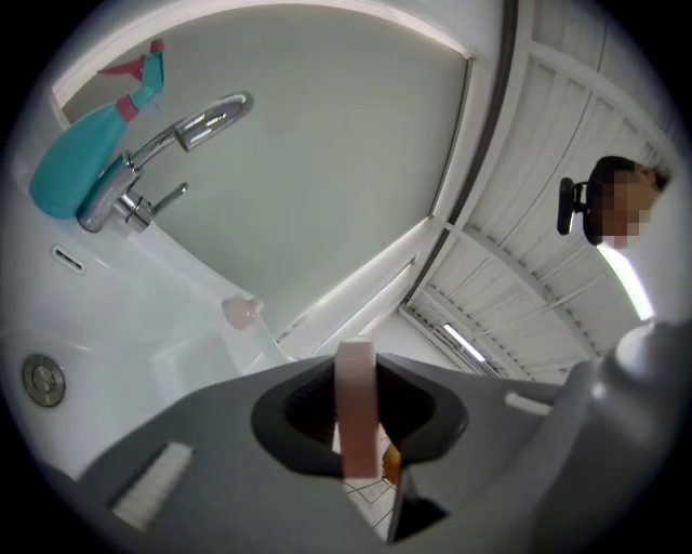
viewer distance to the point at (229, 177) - 32.9 cm.
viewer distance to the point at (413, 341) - 365.3 cm.
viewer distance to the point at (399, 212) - 114.5 cm.
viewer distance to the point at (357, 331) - 209.6 cm.
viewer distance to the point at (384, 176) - 75.7 cm.
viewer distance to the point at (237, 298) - 39.0 cm.
